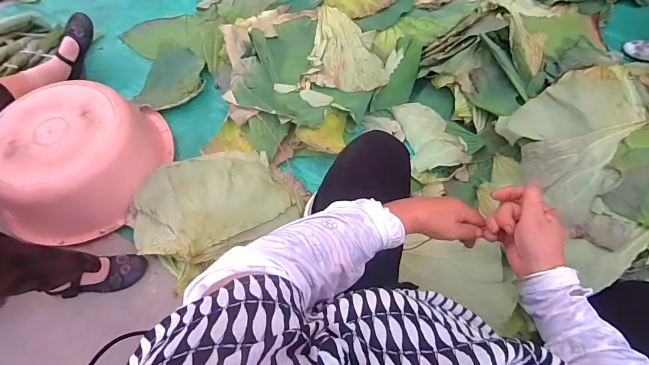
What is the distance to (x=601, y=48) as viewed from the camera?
1.193m

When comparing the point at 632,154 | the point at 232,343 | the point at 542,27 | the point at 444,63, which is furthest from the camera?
the point at 542,27

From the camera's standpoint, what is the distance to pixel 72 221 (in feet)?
3.045

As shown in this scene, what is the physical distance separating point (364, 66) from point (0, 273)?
92.6 centimetres

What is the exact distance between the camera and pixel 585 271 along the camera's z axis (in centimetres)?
78.8

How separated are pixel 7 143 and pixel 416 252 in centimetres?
98.3

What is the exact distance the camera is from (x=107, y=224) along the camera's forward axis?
37.44 inches

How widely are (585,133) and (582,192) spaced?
0.134 metres

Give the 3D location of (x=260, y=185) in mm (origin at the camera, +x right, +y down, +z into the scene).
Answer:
(-169, 9, 988)

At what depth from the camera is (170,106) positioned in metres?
1.135

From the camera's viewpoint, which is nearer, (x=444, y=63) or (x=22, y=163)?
(x=22, y=163)

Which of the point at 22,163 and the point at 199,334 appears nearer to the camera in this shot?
the point at 199,334

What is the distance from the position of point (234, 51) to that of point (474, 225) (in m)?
0.930

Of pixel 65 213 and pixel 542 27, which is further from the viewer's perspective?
pixel 542 27

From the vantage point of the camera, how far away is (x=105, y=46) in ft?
4.204

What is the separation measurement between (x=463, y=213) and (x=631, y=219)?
1.679ft

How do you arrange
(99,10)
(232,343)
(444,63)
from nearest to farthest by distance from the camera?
(232,343) < (444,63) < (99,10)

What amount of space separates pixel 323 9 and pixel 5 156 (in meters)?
0.906

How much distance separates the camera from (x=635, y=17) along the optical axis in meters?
1.381

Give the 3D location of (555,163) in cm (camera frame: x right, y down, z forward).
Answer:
(52.7, -4.2, 85.4)

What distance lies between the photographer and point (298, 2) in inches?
53.85

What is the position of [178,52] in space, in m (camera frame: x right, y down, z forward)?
(-0.492, -0.438, 1.258)

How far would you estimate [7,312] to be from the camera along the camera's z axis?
870 millimetres
